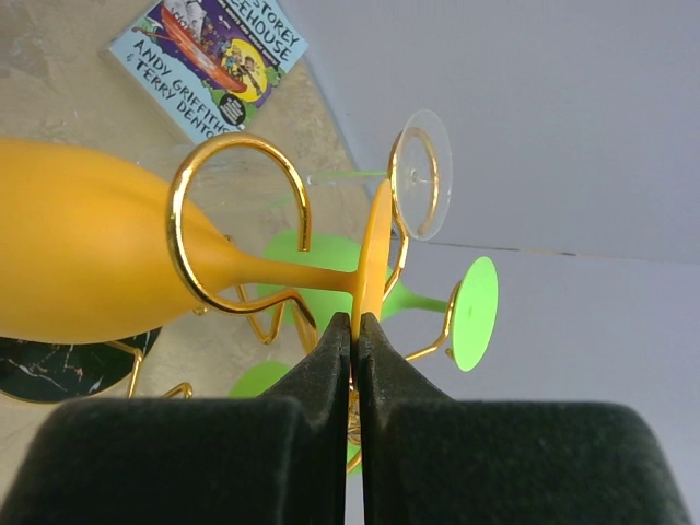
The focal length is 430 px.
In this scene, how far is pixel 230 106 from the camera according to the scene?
43.8cm

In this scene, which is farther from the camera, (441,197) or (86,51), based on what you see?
(86,51)

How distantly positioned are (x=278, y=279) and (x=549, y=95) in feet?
1.476

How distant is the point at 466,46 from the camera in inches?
18.51

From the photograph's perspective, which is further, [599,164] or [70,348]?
[599,164]

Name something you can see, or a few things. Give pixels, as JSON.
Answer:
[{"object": "yellow wine glass", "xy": [77, 257]}, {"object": "clear glass", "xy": [421, 175]}]

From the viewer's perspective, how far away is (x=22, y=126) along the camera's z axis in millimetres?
316

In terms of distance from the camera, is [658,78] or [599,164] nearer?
[658,78]

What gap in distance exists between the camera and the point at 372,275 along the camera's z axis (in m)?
0.152

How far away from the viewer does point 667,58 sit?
40.2 cm

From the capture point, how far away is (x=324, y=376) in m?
0.088

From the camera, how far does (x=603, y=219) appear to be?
1.911 ft

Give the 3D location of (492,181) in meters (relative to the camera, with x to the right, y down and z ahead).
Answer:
(0.193, -0.125, 0.611)

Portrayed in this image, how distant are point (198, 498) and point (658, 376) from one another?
617mm

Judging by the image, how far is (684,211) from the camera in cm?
52.2

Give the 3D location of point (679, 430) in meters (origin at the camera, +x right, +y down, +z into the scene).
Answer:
(0.355, 0.179, 0.467)

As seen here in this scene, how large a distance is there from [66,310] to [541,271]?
2.116 feet

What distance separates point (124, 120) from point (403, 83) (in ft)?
1.079
